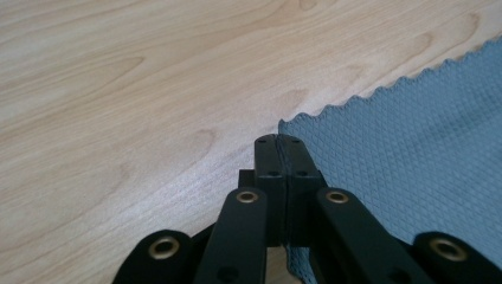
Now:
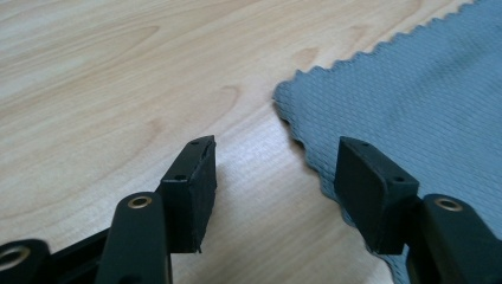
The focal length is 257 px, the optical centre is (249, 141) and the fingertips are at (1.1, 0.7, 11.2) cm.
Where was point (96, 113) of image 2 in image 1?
[68, 151]
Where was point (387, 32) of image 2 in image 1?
[388, 75]
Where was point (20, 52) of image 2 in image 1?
[7, 80]
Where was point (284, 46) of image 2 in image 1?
[271, 86]
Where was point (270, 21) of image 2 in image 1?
[260, 56]
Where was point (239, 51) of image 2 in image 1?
[222, 89]
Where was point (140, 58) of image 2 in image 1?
[120, 92]
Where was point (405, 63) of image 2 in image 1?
[403, 116]
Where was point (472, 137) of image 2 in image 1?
[472, 215]
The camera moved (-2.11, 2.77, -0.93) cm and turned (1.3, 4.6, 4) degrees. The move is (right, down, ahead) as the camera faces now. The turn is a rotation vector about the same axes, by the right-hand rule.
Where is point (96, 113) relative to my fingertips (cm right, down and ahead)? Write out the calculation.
Match in image 1: (68, 151)
Lens distortion: small
Without the rotation = (68, 151) rotated by (-1.3, -4.6, -4) degrees = (36, 172)
Shift in x = 36 - 96 = -60 px
Pixels from centre = 36 - 249 = -213 px
Depth = (focal length × move right - pixels from centre × move ahead) / shift = (257 × (-2.11) - (-213) × (-0.93)) / (-60) = (-542.27 - 198.09) / (-60) = -740.36 / (-60) = 12.3 cm
Right of the camera = (x - centre x) × depth / focal length = (96 - 249) × 12.3 / 257 = -7.3 cm
Down from the camera = (y - centre y) × depth / focal length = (113 - 141) × 12.3 / 257 = -1.3 cm
Offset = (right, down, depth) - fingertips = (-7.3, -1.3, 12.3) - (1.1, 0.7, 11.2) = (-8.4, -2.0, 1.1) cm
Between the fingers? no
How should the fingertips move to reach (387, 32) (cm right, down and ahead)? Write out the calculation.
Match in image 1: (388, 75)
Lens distortion: small
Without the rotation = (388, 75) rotated by (-1.3, -4.6, -4) degrees = (357, 75)
Shift in y = 75 - 32 = 43 px
Pixels from centre = 75 - 141 = -66 px
Depth = (focal length × move down - pixels from centre × move ahead) / shift = (257 × 2.77 - (-66) × (-0.93)) / 43 = (711.89 - 61.38) / 43 = 650.51 / 43 = 15.1 cm
Right of the camera = (x - centre x) × depth / focal length = (387 - 249) × 15.1 / 257 = 8.1 cm
Down from the camera = (y - centre y) × depth / focal length = (32 - 141) × 15.1 / 257 = -6.4 cm
Offset = (right, down, depth) - fingertips = (8.1, -6.4, 15.1) - (1.1, 0.7, 11.2) = (7.0, -7.1, 3.9) cm
Between the fingers? no
